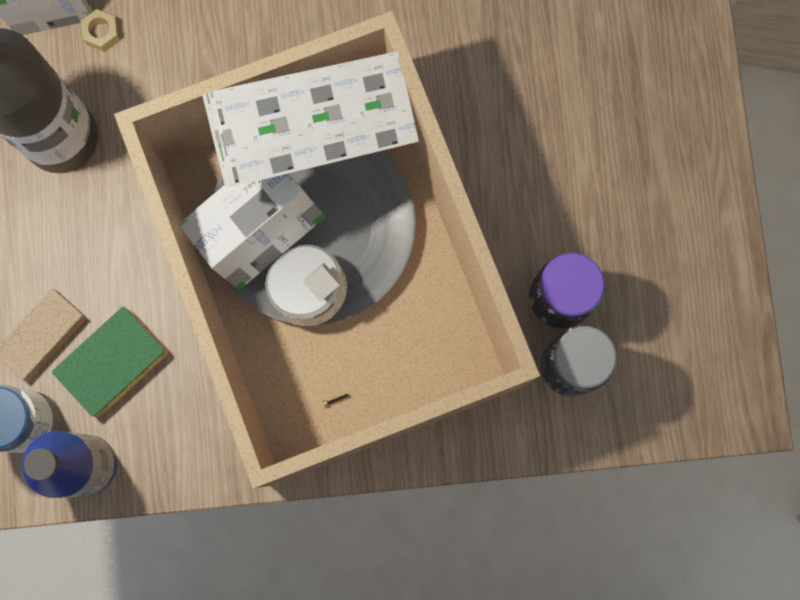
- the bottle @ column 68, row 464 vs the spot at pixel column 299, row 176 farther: The spot at pixel column 299, row 176.
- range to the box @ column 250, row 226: 1.30 m.
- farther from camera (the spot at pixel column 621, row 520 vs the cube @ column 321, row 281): The spot at pixel column 621, row 520.
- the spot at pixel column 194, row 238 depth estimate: 1.31 m.
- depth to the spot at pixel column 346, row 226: 1.41 m.
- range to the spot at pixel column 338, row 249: 1.40 m.
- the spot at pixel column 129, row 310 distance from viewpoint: 1.39 m.
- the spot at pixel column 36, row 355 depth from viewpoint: 1.37 m.
